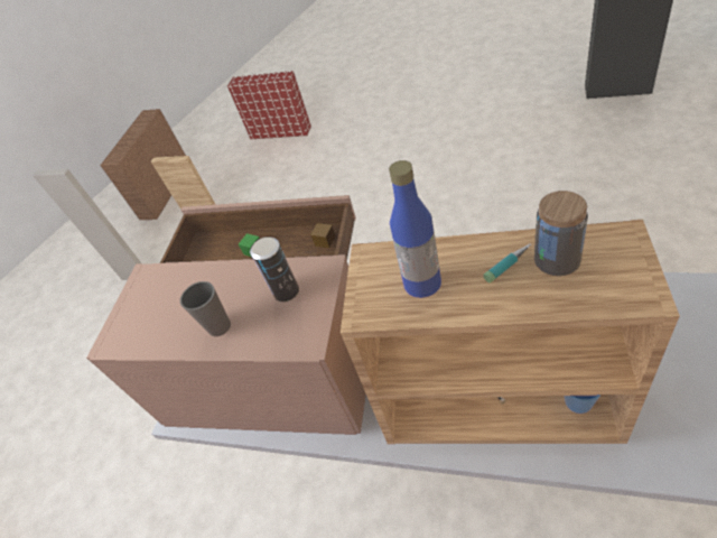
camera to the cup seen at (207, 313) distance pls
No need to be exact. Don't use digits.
thirty-seven inches
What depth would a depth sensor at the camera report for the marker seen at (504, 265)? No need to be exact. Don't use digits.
thirty-one inches
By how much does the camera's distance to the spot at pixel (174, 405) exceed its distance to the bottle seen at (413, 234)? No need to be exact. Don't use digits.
seventeen inches
